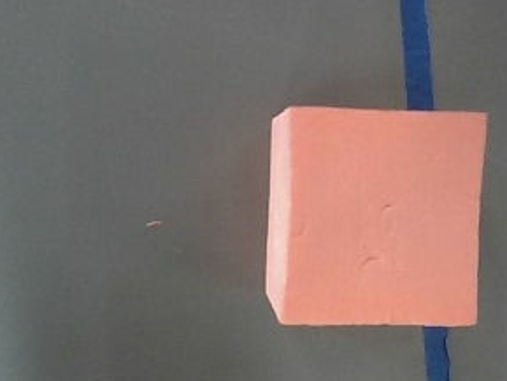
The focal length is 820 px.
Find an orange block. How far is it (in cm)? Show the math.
Position in the image: (372, 188)
Edges: (372, 323), (379, 111)
Size in pixels = √((379 − 372)² + (323 − 111)²) = 212 px
Actual size ≈ 6.1 cm
Depth = focal length × actual size ÷ size in pixels = 820 × 6.1 ÷ 212 = 23.6 cm
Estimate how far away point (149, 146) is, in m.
0.29
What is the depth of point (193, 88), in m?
0.28
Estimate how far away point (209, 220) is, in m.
0.29
